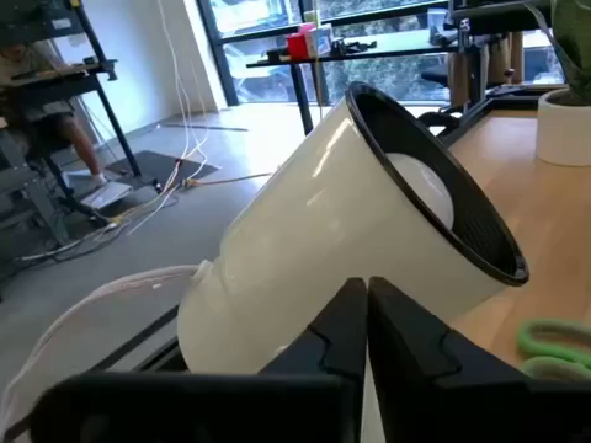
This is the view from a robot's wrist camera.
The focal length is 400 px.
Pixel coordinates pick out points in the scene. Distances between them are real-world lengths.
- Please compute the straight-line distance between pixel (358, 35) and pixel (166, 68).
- About 2.44 m
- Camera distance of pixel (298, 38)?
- About 2.27 m
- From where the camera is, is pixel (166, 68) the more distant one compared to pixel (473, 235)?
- Yes
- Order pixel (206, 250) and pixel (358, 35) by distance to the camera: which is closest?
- Pixel (206, 250)
